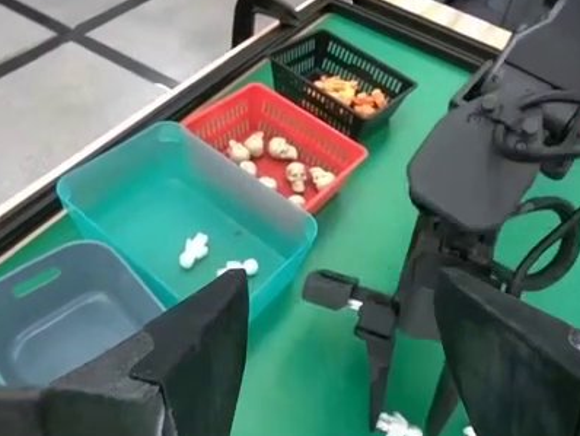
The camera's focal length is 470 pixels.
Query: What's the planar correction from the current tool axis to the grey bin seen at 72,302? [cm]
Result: 18.9 cm left, 13.9 cm down
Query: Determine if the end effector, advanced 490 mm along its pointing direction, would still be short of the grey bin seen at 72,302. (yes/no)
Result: No
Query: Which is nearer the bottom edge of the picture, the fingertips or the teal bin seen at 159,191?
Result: The fingertips
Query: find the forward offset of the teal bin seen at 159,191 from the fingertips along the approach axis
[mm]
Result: Approximately 342 mm
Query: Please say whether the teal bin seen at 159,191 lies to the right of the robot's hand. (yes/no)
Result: No
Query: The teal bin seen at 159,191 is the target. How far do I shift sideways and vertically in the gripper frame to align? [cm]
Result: 14.7 cm left, 8.4 cm down
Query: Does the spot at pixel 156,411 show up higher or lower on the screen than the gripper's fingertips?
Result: Lower
